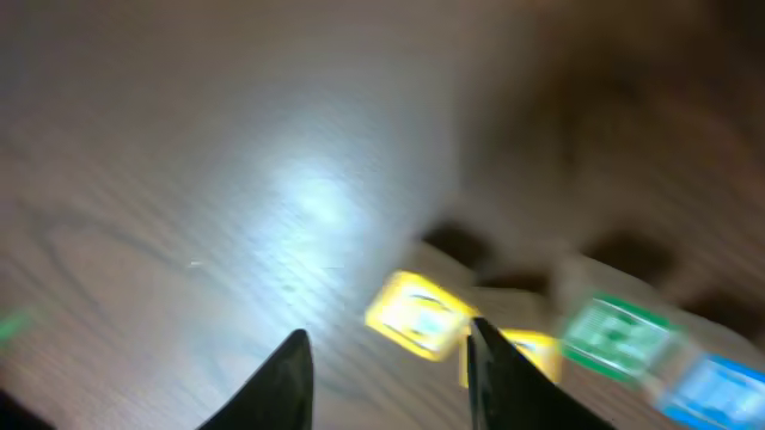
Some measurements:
(1) If you had to move the green block at <617, 338> by hand to line it up with the gripper, which sideways direction in the image would you move it?
Solution: left
(2) Can you tell if the yellow block at <415, 312> is to the right of your hand? (Y/N)
Solution: Y
(3) Is advancing the gripper 1 cm enough to take its fingertips past the green block at <617, 338>? (Y/N)
Solution: N
